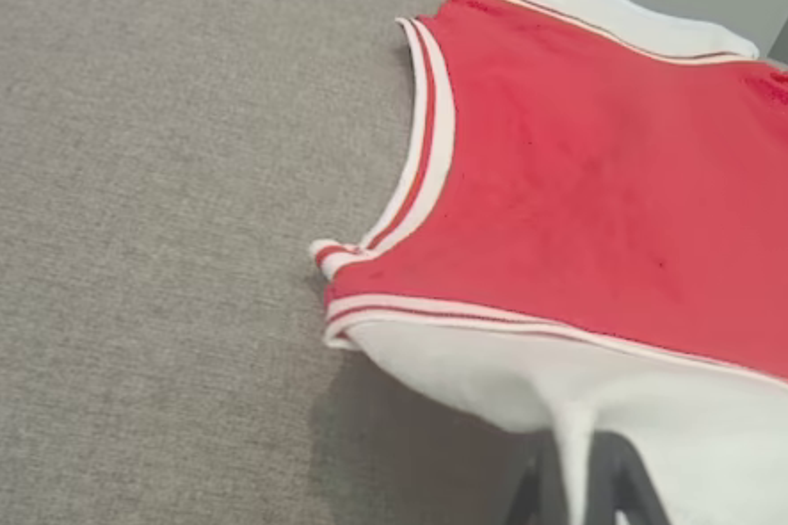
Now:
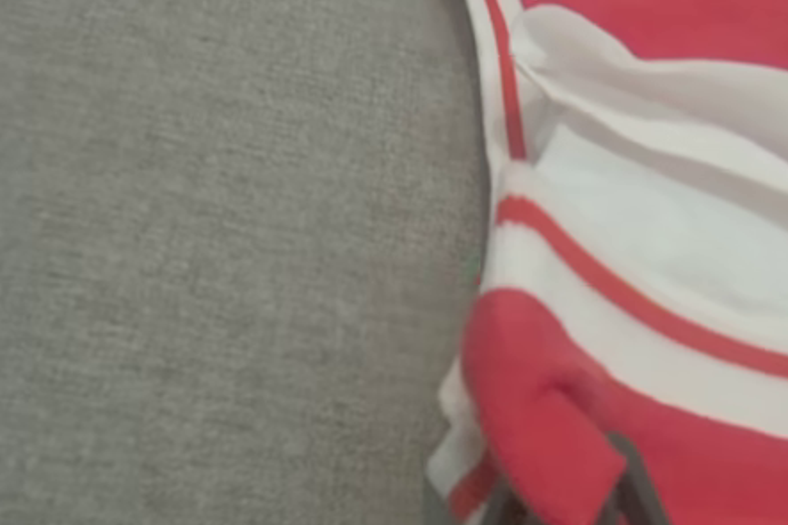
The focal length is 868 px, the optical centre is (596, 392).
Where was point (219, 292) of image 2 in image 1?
[302, 399]
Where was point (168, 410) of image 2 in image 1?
[274, 468]
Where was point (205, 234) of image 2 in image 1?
[292, 363]
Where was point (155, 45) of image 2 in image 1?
[257, 240]
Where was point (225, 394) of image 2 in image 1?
[307, 460]
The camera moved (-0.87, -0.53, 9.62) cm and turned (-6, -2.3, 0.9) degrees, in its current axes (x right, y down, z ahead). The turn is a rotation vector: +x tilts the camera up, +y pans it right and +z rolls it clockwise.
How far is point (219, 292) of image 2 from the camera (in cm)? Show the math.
In image 1: (302, 399)
Lens distortion: small
Without the rotation = (302, 399) rotated by (6, 2.3, -0.9) degrees = (339, 313)
Disparity in x = 339 − 219 = 120 px
Pixels from centre = 339 − 596 = -257 px
Depth = (focal length × move right − pixels from centre × move ahead) ÷ disparity = (868 × (-0.87) − (-257) × 9.62) ÷ 120 = (-755.16 − (-2472.34)) ÷ 120 = 1717.18 ÷ 120 = 14.3 cm
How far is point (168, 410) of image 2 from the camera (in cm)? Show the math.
In image 1: (274, 468)
Lens distortion: small
Without the rotation = (274, 468) rotated by (6, 2.3, -0.9) degrees = (315, 381)
Disparity in x = 315 − 168 = 147 px
Pixels from centre = 315 − 596 = -281 px
Depth = (focal length × move right − pixels from centre × move ahead) ÷ disparity = (868 × (-0.87) − (-281) × 9.62) ÷ 147 = (-755.16 − (-2703.22)) ÷ 147 = 1948.06 ÷ 147 = 13.3 cm
